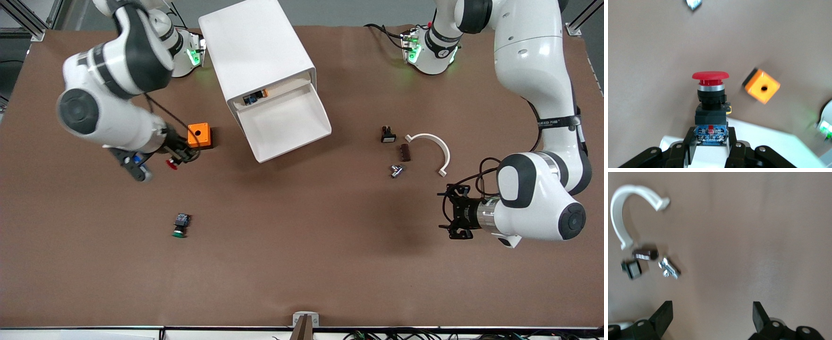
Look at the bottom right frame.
Operator: Suppose you drive the end effector forward by 100 millimeters. Would you still come up short of the brown block @ (644, 254)? Return a boolean.
Robot: True
Operator: Measure how far the white curved clip @ (617, 214) is from the gripper's fingertips. In mm, please.
Robot: About 349 millimeters straight-line.
Operator: Is the black switch @ (631, 269) at a distance of less than 200 millimeters from the tips of the gripper fingers? Return a boolean.
Robot: False
Operator: In the wrist camera image, what side-to-side and up-down translation aligns the tool tip with the brown block @ (644, 254), in mm?
Robot: Move the gripper 184 millimeters to the left and 54 millimeters up.
